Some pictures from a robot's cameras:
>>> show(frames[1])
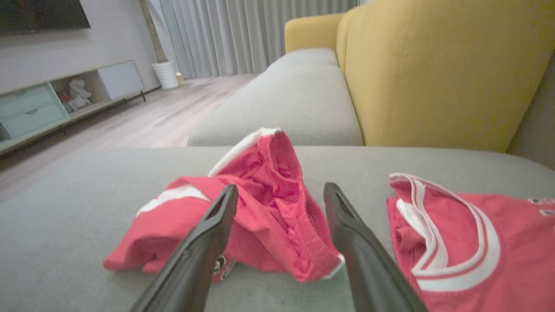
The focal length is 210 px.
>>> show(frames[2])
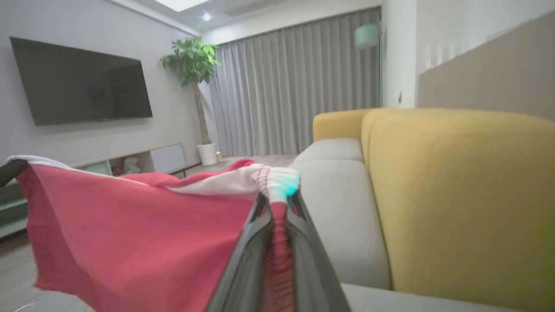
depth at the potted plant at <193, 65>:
3.225 m
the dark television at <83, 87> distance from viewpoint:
2.065 m
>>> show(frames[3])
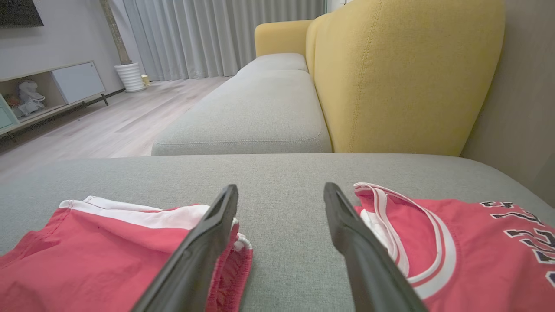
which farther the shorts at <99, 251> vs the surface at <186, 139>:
the surface at <186, 139>
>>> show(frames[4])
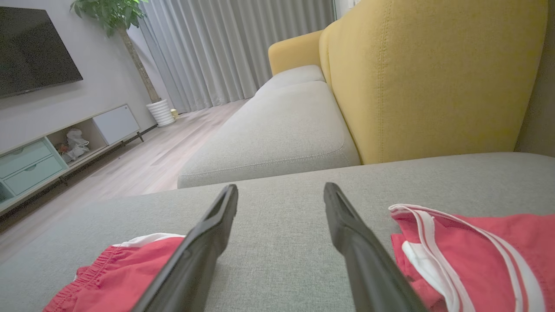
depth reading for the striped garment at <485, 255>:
0.172 m
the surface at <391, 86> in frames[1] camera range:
0.469 m
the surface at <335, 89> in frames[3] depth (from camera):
0.635 m
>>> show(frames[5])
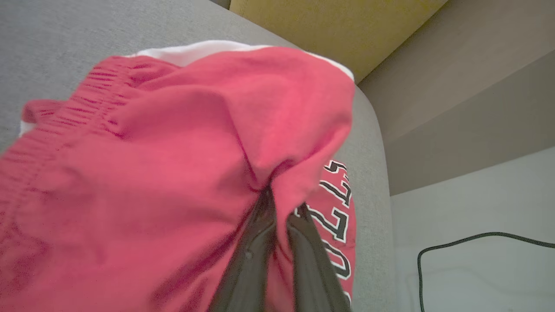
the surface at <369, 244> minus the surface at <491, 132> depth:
-0.084 m
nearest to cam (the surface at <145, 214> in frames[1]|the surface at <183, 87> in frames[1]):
the surface at <145, 214> in frames[1]
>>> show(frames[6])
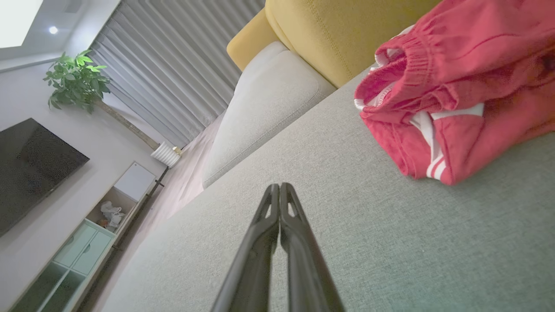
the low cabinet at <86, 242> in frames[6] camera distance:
1.892 m
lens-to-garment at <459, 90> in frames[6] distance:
0.144 m
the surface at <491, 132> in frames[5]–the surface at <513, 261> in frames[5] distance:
0.275 m
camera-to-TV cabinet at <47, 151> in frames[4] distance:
1.738 m
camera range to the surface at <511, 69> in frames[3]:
0.393 m
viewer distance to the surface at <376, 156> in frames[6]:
0.229 m
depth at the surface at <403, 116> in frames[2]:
0.769 m
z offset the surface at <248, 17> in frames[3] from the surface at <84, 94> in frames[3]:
0.991 m
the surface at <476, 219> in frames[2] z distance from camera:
0.381 m
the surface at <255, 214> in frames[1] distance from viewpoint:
0.205 m
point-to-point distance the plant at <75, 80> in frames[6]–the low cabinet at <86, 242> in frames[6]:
2.199 m
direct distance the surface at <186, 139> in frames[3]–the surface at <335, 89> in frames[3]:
0.471 m
